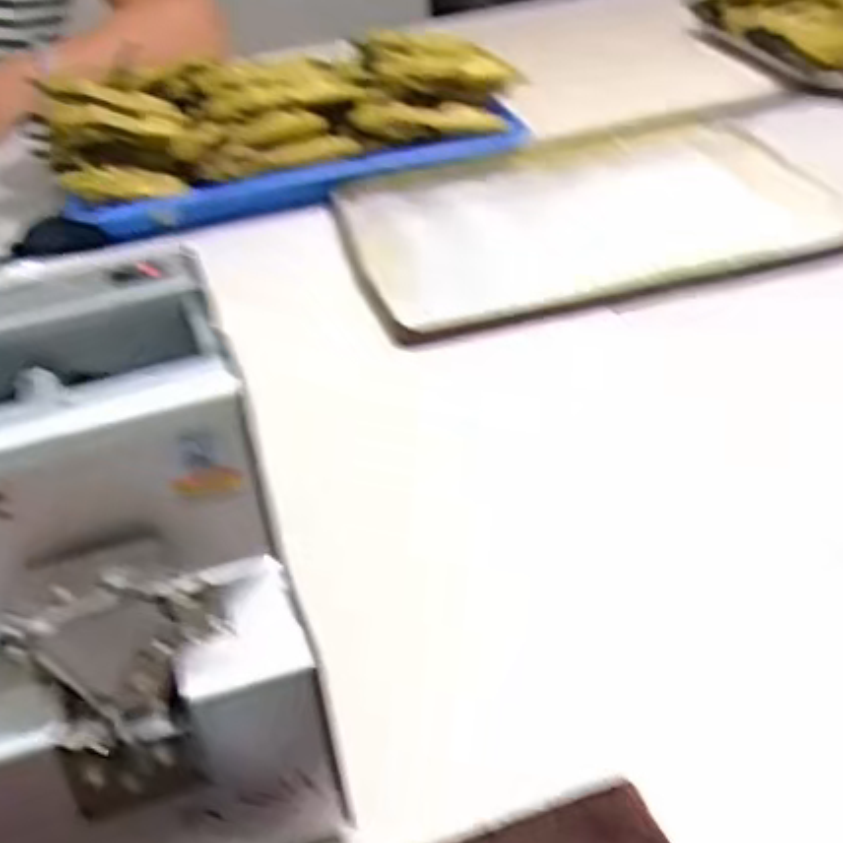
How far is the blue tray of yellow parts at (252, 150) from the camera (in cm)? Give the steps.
Opposite edges: (44, 150), (522, 76)
Real size ≈ 36.5 cm
Size in the image = √((522 - 44)² + (150 - 76)²) = 484 px
Focal length ≈ 1210 px
Distance = focal length × real size / size in the image = 1210 × 36.5 / 484 = 91.2 cm
